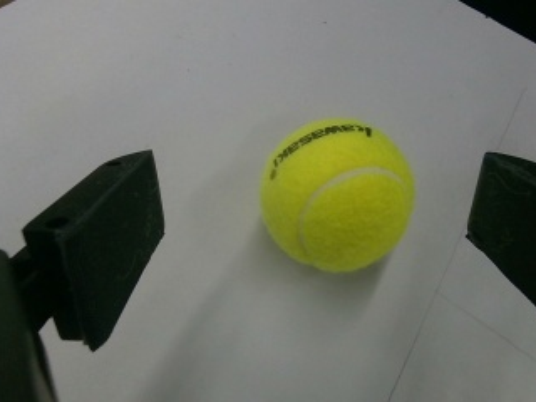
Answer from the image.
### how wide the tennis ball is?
around 62 millimetres

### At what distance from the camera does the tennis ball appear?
around 132 millimetres

